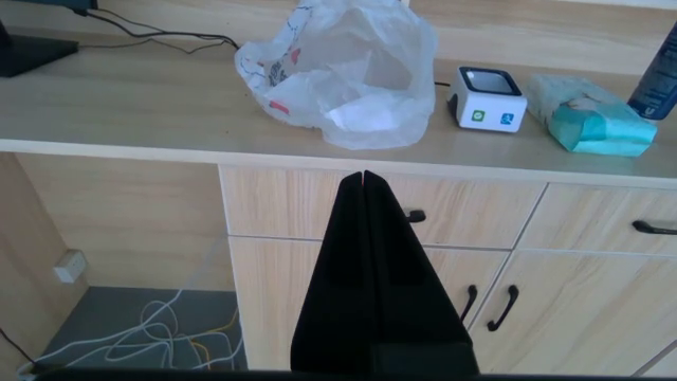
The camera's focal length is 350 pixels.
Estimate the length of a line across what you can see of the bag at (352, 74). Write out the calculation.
Actual span ≈ 25.1 cm
Endpoints: (240, 74), (433, 74)
Span in pixels = 433 − 240 = 193 px
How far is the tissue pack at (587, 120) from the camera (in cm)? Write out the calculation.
Actual span ≈ 20.0 cm
Endpoints: (527, 86), (643, 152)
Span in pixels = √((643 − 527)² + (152 − 86)²) = 133 px
Depth = focal length × actual span ÷ span in pixels = 350 × 20.0 ÷ 133 = 52.6 cm
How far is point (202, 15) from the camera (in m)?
0.766
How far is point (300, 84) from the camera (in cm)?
39.1
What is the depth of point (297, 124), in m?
0.463
